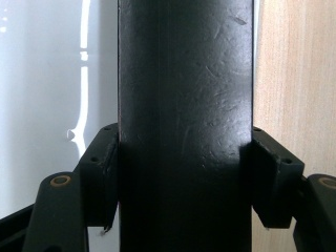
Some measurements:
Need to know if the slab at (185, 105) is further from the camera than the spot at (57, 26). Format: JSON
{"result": false}
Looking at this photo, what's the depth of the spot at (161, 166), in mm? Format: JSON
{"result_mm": 80}
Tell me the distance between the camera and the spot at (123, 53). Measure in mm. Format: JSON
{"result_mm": 82}
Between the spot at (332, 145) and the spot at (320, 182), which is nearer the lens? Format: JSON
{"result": "spot at (320, 182)"}
